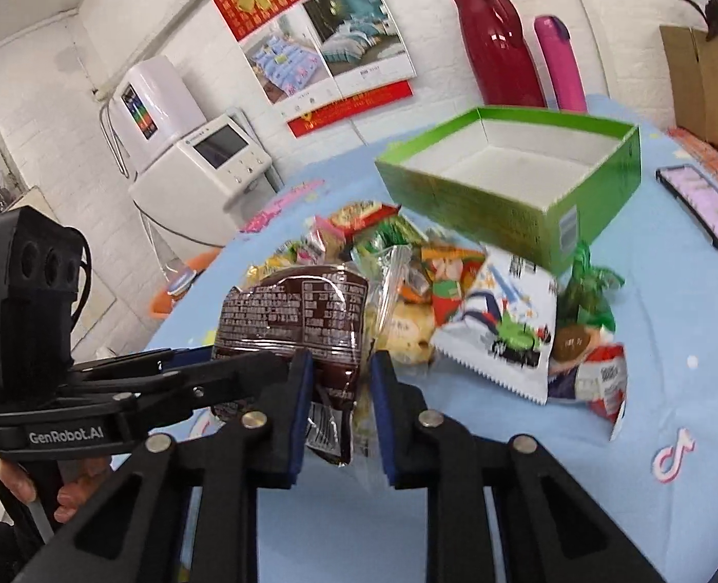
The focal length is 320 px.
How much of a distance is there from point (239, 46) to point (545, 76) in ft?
2.555

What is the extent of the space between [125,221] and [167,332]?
0.763 metres

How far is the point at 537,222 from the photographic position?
0.618ft

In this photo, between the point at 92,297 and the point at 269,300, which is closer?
the point at 269,300

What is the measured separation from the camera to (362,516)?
6.08 inches

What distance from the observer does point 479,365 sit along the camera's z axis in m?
0.166

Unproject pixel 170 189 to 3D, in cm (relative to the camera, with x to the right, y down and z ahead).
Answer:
(-55.0, -29.8, 77.3)

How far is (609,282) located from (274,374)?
7.88 inches

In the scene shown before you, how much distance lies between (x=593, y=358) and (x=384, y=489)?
138mm

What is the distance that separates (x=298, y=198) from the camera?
663 mm

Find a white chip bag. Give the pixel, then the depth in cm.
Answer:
(502, 321), 16.6 cm

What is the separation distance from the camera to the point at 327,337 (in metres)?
0.117

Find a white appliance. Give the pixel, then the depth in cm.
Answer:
[199, 173], 70.2 cm

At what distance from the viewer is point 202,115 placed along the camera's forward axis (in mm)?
744

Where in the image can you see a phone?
(702,203)

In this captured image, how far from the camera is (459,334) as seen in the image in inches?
6.70

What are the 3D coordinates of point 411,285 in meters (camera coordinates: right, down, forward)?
(0.041, -0.004, 0.242)

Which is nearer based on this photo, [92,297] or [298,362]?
[298,362]

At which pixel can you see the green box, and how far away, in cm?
(482, 209), 24.4 cm

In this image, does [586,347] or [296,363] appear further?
[586,347]

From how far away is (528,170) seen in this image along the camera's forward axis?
34.8cm
